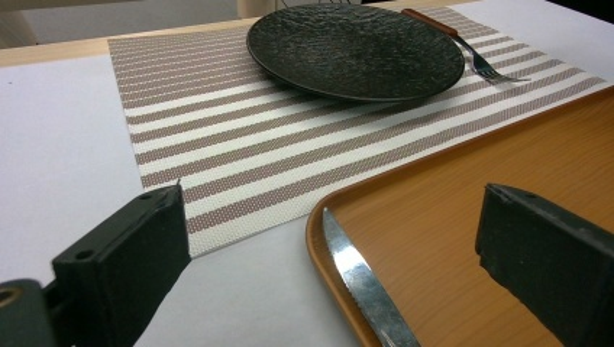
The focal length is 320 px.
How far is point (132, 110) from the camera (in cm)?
24.6
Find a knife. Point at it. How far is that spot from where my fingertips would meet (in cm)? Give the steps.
Where the fingertips would meet: pixel (333, 194), depth: about 11.4 cm
Knife: pixel (383, 314), depth: about 14.2 cm
Forward = object depth - fingertip depth = 14.2 - 11.4 = 2.8 cm
Right of the fingertips: about 2.5 cm
Down from the fingertips: about 5.6 cm
Total distance = sqrt(forward^2 + right^2 + down^2) = sqrt(2.8^2 + 2.5^2 + 5.6^2) = 6.7 cm
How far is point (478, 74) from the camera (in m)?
0.331
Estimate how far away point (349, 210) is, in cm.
18.6
